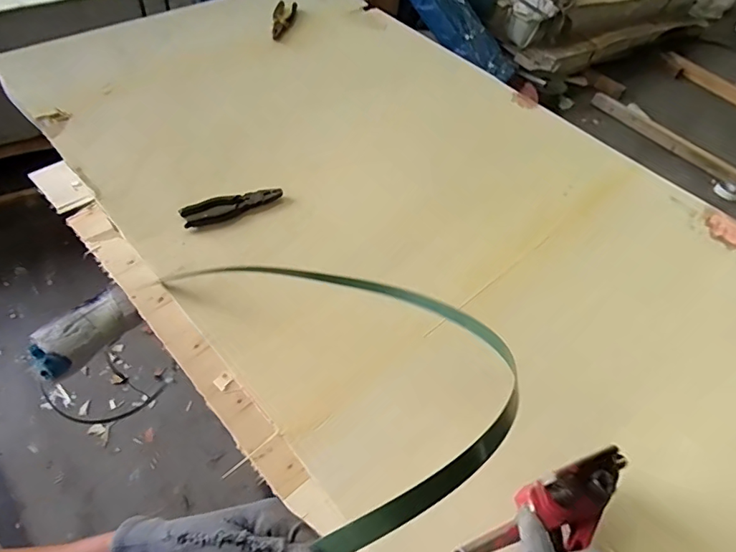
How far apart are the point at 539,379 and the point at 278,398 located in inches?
16.43

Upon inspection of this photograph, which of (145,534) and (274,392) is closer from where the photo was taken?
(145,534)

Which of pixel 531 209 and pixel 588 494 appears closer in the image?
pixel 588 494

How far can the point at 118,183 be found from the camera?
0.87 metres

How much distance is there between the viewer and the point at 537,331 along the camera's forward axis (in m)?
0.83

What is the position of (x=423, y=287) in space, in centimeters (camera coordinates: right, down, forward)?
(9.5, 1.9, 85.6)

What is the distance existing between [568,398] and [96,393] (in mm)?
1431

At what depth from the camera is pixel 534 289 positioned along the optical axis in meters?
0.86

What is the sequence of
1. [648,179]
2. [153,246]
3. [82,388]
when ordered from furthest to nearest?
[82,388] > [648,179] > [153,246]

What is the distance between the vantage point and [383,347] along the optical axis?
748 mm

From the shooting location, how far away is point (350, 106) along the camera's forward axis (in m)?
1.45

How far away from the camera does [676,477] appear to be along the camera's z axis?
706 mm

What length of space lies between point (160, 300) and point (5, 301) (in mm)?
1149

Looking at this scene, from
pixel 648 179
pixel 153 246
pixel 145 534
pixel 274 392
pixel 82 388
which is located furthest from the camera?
pixel 82 388

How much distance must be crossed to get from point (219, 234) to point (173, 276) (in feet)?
0.40

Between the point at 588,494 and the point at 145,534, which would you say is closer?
the point at 145,534

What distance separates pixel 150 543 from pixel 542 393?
25.37 inches

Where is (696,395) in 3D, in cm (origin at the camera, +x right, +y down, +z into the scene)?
(50.5, 18.5, 80.0)

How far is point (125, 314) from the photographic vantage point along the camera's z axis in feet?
3.12

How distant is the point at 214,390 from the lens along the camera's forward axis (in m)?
0.89

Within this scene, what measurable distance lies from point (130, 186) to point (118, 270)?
254 millimetres

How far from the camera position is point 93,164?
104.9 cm

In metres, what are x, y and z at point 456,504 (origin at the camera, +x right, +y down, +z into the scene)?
(0.136, 0.358, 0.778)
